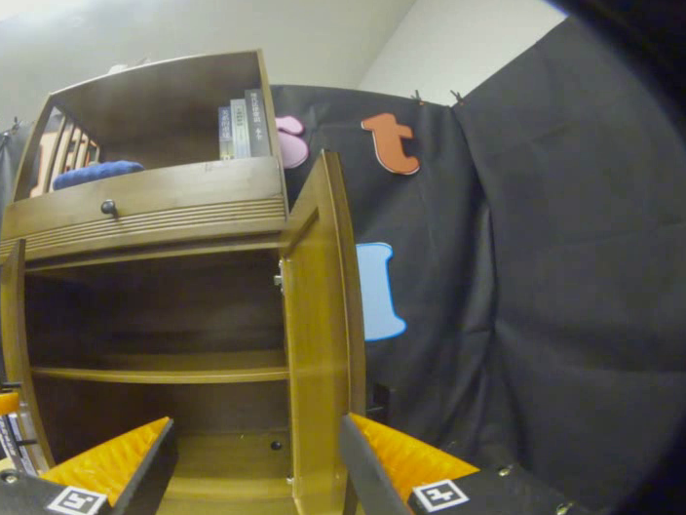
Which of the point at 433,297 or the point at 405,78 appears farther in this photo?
the point at 405,78

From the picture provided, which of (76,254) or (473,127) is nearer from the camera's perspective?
(76,254)

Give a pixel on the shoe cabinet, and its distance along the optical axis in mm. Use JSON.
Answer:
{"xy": [145, 217], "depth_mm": 404}

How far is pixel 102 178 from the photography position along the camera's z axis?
0.402 m

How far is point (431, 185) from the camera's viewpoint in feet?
3.348

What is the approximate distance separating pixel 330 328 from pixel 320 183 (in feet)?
0.371

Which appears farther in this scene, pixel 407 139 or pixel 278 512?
pixel 407 139

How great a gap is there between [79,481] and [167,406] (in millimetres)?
795

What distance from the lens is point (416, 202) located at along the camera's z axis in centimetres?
98.6

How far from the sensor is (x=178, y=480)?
405 millimetres

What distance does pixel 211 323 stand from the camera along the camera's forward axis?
72.3 cm

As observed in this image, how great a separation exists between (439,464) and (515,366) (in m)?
0.971

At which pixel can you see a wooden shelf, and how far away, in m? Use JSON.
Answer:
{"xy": [160, 373], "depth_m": 0.407}

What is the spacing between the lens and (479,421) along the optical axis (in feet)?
2.987

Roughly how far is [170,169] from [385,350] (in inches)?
29.09

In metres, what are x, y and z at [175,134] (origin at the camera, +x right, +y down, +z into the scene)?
(-0.501, -0.476, 0.837)

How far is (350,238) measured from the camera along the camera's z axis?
182mm

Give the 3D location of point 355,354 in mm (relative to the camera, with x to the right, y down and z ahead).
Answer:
(9, 61, 168)

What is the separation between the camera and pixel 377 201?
3.127ft
